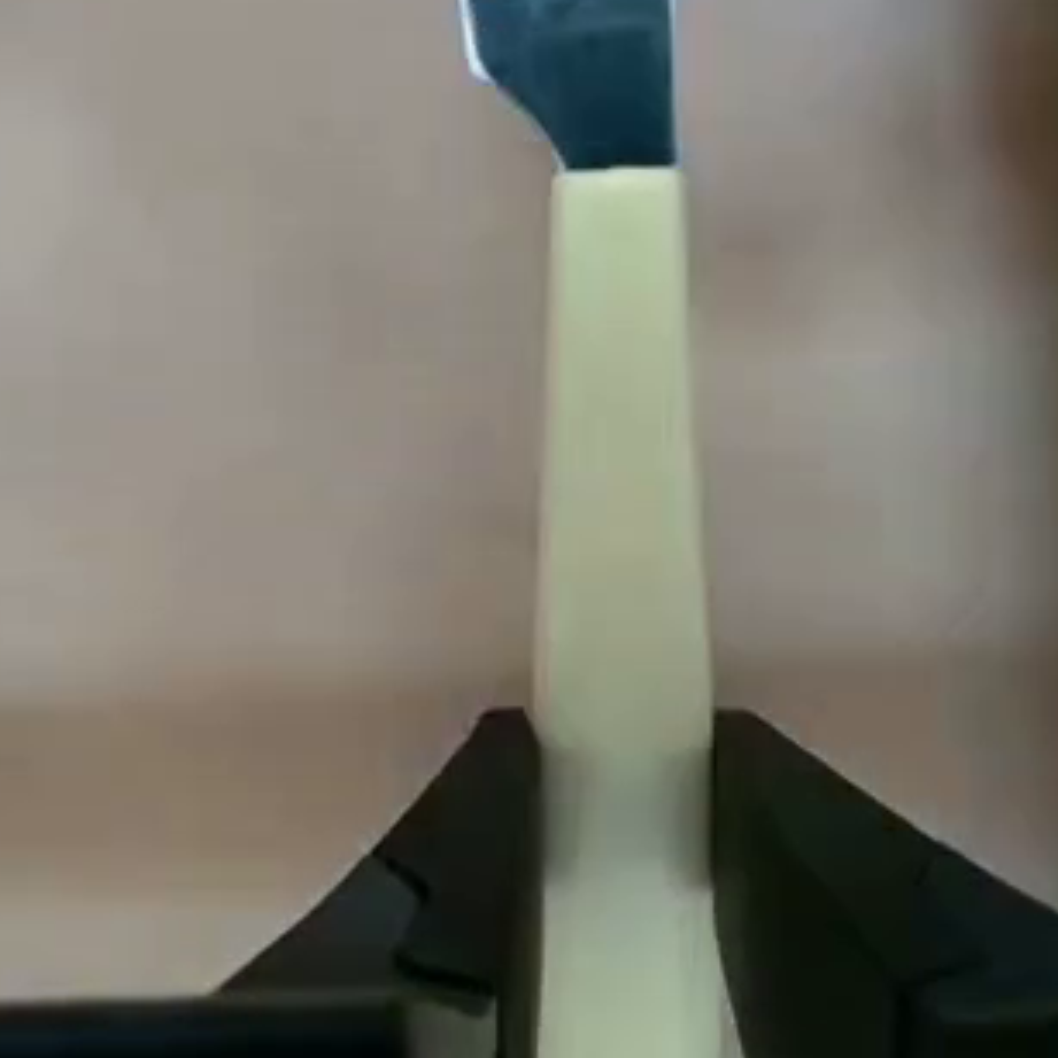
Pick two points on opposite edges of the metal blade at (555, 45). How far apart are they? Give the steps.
Physical span ~ 2.0 cm
Edges: (467, 47), (671, 43)
Span in pixels = sqrt((671 - 467)**2 + (47 - 43)**2) = 204 px
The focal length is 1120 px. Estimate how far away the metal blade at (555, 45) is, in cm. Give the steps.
Distance = focal length * physical span / span in pixels = 1120 * 2.0 / 204 = 11.0 cm
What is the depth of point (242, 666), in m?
0.128
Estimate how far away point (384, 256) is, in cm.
11.6
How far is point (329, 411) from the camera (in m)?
0.120
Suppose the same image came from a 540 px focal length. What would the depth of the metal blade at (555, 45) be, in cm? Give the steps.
Distance = focal length * physical span / span in pixels = 540 * 2.0 / 204 = 5.3 cm
